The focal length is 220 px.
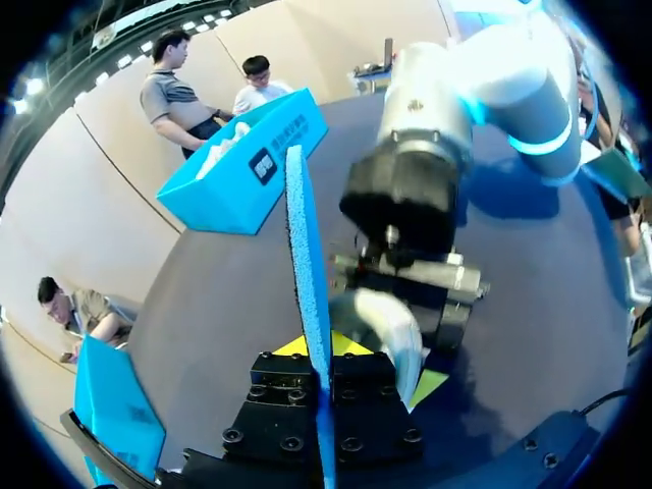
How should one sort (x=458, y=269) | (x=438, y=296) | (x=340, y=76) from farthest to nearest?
(x=340, y=76) > (x=438, y=296) > (x=458, y=269)

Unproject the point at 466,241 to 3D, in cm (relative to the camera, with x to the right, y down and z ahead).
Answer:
(16.6, -0.9, 21.3)

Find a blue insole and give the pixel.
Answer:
(304, 234)

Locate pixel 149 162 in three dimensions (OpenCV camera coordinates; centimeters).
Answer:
(-122.8, -60.9, 104.6)

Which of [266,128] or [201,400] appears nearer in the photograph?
[201,400]

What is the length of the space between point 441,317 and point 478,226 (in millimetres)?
158

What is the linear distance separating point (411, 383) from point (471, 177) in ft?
0.987

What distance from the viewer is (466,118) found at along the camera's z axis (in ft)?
0.457

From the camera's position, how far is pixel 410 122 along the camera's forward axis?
14.1 cm

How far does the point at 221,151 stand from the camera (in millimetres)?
450

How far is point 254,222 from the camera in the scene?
1.187ft

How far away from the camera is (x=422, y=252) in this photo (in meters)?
0.137

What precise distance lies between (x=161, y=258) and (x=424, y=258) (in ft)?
5.619

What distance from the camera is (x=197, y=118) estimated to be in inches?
41.30

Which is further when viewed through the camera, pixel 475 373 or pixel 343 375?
pixel 475 373

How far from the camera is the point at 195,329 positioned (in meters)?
0.295

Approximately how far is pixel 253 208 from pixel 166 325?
29.9 cm

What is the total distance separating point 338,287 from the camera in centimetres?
18.5
